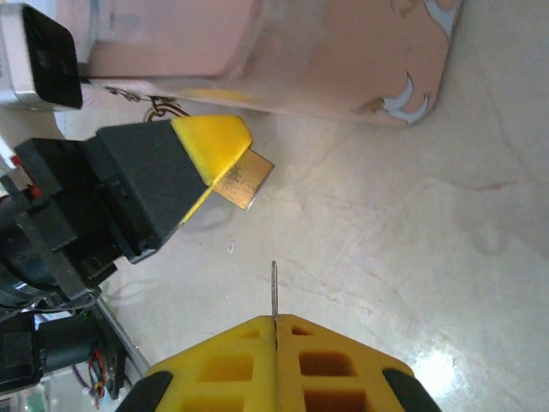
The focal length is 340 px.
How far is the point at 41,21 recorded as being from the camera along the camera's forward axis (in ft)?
0.50

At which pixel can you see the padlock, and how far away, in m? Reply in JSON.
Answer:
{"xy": [245, 182], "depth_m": 0.176}

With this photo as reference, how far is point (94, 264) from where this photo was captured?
146 millimetres

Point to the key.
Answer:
[274, 287]

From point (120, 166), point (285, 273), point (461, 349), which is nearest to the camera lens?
point (461, 349)

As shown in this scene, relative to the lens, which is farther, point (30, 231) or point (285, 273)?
point (285, 273)

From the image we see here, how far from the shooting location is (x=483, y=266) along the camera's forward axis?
4.67 inches

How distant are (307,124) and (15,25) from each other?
137mm

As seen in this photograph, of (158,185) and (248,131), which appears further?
(248,131)

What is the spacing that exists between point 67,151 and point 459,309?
0.569 ft

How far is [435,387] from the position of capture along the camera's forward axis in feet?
0.43

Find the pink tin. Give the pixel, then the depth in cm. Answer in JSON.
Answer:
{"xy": [343, 51], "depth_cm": 9.0}

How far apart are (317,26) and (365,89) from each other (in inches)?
1.15

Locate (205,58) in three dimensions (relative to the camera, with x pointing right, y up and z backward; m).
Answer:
(-0.017, 0.038, -0.087)

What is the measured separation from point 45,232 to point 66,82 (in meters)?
0.08

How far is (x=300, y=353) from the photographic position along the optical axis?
70 millimetres

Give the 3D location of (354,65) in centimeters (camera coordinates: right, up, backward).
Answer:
(2.4, 4.0, -9.5)

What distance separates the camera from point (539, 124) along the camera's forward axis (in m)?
0.11

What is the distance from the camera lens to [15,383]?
1.213 ft

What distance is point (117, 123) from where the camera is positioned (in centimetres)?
39.2
